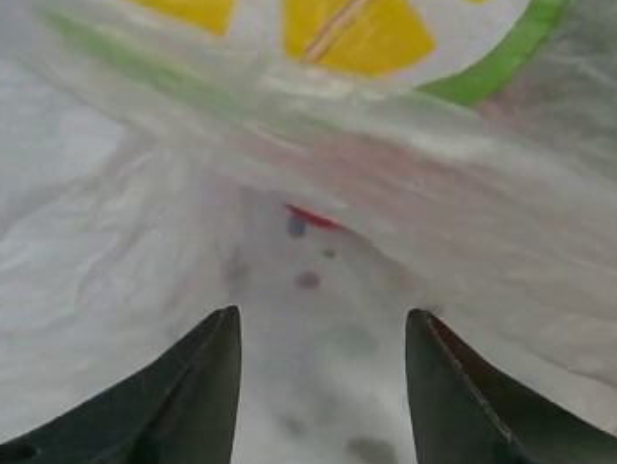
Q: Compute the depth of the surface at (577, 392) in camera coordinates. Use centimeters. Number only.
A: 23.1
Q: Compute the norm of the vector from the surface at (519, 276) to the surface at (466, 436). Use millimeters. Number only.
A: 152
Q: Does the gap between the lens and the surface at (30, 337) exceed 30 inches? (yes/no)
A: No.
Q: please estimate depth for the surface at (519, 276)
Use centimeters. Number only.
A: 23.1
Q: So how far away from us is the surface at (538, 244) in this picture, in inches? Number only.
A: 8.9
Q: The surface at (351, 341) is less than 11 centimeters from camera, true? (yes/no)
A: No.
